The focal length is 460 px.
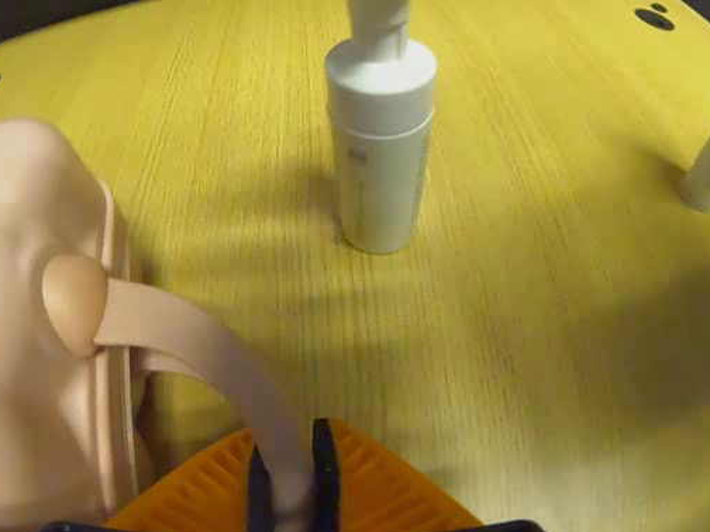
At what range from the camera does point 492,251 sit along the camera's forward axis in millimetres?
247

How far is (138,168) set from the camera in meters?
0.284

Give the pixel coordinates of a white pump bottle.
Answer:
(379,116)

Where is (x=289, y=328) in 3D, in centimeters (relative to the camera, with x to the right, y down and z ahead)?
(-3.3, 3.7, 22.8)

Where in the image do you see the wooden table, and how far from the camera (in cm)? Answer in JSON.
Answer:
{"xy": [593, 325], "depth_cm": 22.3}

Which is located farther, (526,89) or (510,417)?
(526,89)

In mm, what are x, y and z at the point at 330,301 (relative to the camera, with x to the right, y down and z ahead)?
(-13, 22, 235)

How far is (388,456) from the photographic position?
12.3cm

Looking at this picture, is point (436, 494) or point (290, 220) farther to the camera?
point (290, 220)

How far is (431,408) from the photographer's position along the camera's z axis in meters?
0.207

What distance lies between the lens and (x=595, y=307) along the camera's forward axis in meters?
0.228

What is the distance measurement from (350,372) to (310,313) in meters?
0.041

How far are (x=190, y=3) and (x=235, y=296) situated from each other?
0.384 meters

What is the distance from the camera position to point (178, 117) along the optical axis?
1.009ft

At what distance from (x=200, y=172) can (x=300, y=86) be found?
11.2cm

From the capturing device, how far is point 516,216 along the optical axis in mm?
258

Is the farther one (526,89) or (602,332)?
(526,89)

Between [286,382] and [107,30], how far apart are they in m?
0.457

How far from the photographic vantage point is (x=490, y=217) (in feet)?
0.845
